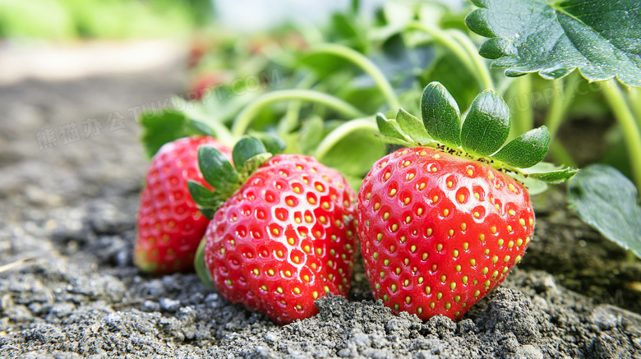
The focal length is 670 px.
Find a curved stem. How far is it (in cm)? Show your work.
Location: (289, 96)
Opposite edges: (237, 116), (358, 109)
Size in pixels = √((358 − 237)² + (116 − 109)²) = 121 px
Actual size ≈ 3.4 cm
Depth = focal length × actual size ÷ size in pixels = 670 × 3.4 ÷ 121 = 18.8 cm
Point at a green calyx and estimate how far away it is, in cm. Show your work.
Location: (475, 135)
Opposite edges: (378, 115), (577, 171)
Size in pixels = √((577 − 378)² + (171 − 115)²) = 207 px
Actual size ≈ 4.1 cm
Depth = focal length × actual size ÷ size in pixels = 670 × 4.1 ÷ 207 = 13.3 cm
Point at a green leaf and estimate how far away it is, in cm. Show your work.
Location: (608, 204)
Opposite edges: (581, 170), (640, 256)
Size in pixels = √((640 − 581)² + (256 − 170)²) = 104 px
Actual size ≈ 2.5 cm
Depth = focal length × actual size ÷ size in pixels = 670 × 2.5 ÷ 104 = 16.1 cm
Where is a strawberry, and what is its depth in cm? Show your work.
Location: (448, 204)
Opposite edges: (407, 311), (492, 91)
Size in pixels = √((492 − 407)² + (311 − 91)²) = 236 px
Actual size ≈ 4.8 cm
Depth = focal length × actual size ÷ size in pixels = 670 × 4.8 ÷ 236 = 13.6 cm
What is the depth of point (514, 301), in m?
0.142
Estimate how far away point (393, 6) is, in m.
0.233
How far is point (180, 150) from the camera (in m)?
0.175
